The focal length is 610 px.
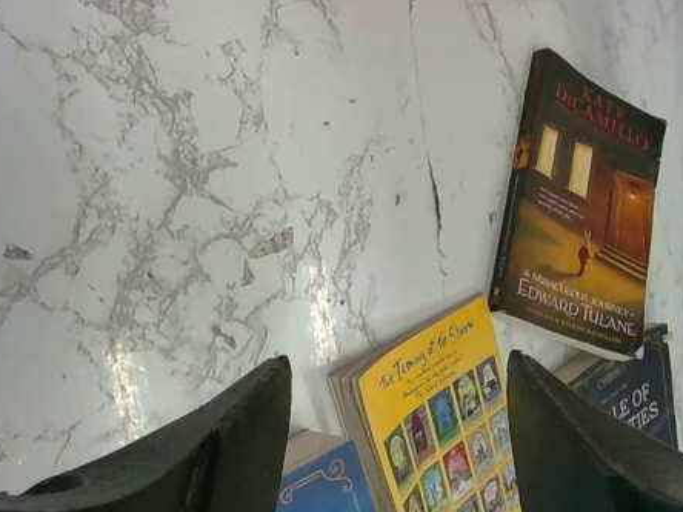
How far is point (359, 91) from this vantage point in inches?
13.11

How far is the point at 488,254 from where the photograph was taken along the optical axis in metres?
0.392

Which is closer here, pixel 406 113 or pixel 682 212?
pixel 406 113

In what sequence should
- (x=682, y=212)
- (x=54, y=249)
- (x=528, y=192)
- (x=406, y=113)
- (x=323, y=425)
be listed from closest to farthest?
1. (x=54, y=249)
2. (x=323, y=425)
3. (x=406, y=113)
4. (x=528, y=192)
5. (x=682, y=212)

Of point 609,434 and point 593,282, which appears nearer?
point 609,434

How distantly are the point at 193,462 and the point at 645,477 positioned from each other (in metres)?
0.060

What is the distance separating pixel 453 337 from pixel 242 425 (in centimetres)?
26.5

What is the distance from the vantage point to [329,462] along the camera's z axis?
264mm

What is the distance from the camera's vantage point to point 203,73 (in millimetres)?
278

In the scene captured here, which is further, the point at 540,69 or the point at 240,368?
the point at 540,69

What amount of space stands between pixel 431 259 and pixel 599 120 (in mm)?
192

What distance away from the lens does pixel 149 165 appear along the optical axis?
0.261 m

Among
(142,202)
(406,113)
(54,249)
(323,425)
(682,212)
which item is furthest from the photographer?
(682,212)

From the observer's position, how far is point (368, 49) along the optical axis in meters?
0.339

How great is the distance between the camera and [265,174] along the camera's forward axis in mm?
294

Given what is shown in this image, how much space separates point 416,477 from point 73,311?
0.193 meters

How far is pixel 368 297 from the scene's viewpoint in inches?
12.88

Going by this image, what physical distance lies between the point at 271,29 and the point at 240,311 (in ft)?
0.447

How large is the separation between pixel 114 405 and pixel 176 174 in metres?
0.098

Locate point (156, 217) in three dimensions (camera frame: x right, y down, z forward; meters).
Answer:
(-0.076, -0.016, 0.261)

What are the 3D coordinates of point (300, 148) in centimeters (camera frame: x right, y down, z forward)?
(-1.9, -5.3, 30.7)

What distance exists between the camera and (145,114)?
261mm

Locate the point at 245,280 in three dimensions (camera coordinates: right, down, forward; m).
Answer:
(-0.044, 0.012, 0.283)
